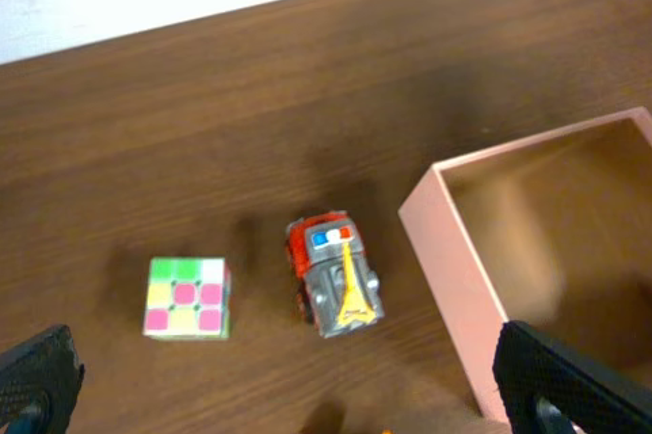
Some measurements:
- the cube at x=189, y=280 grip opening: 6.1 cm.
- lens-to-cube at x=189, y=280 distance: 33.5 cm.
